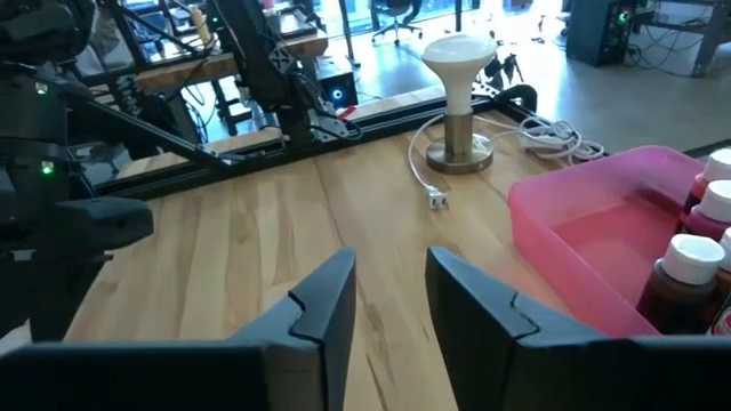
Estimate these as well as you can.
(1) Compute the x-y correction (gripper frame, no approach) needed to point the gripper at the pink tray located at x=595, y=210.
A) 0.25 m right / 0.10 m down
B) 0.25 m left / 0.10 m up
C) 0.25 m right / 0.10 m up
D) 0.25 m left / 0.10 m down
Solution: A
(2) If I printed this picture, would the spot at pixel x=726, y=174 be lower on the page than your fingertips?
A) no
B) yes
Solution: A
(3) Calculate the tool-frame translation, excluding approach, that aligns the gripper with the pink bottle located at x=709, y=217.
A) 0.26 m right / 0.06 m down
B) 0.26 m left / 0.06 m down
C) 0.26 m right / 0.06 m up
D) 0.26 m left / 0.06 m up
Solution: A
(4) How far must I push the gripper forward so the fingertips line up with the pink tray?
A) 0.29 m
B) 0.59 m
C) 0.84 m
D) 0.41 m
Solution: A
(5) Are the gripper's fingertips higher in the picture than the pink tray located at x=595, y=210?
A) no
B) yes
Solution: A
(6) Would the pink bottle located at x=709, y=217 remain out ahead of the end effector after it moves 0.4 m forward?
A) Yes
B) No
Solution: B
